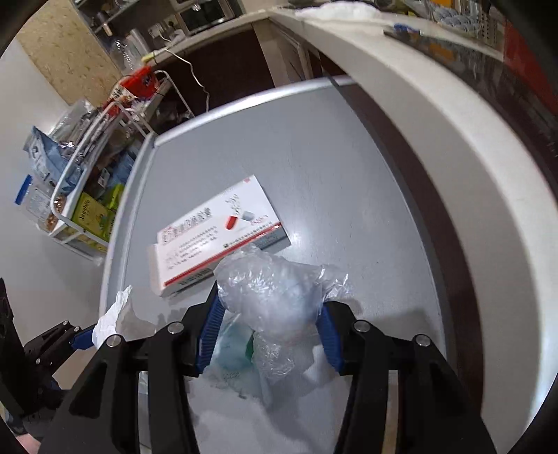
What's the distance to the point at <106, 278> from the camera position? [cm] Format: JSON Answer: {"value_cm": 23}
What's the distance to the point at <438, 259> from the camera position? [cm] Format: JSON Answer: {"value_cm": 14}
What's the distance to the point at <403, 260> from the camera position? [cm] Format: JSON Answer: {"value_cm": 15}
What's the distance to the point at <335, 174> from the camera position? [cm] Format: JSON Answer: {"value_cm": 21}
